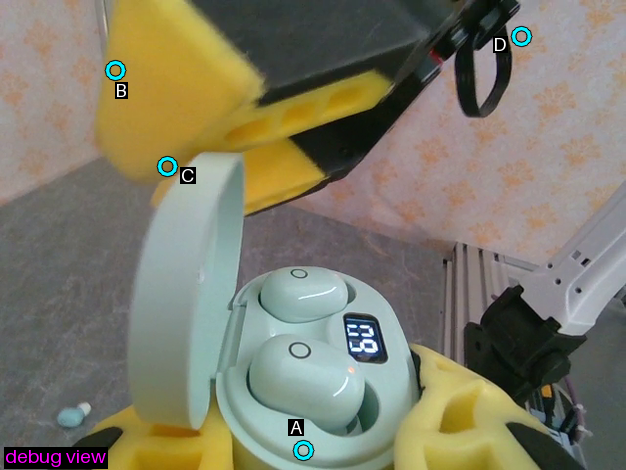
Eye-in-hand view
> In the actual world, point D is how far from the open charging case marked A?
About 65.6cm apart.
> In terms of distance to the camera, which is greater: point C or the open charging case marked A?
I think point C.
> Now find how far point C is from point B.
Somewhere around 2.1cm.
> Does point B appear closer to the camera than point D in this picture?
yes
